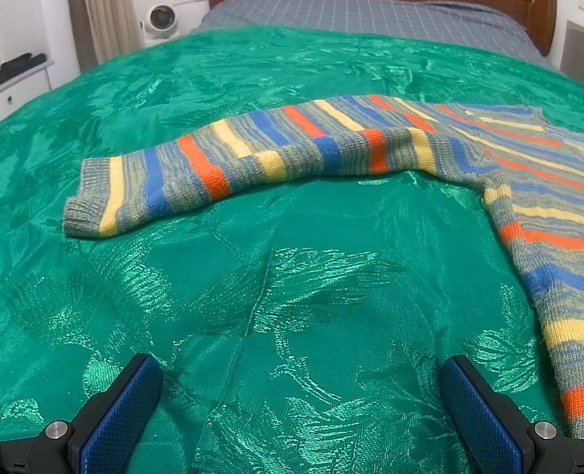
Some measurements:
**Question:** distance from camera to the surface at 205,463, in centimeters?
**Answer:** 7.9

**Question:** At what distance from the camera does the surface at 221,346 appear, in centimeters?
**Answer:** 10.5

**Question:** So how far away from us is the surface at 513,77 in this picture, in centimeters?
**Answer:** 48.4

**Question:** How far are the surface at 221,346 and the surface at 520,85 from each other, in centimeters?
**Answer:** 60.8

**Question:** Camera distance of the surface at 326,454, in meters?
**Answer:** 0.080

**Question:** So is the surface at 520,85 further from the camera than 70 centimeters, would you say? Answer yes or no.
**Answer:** No

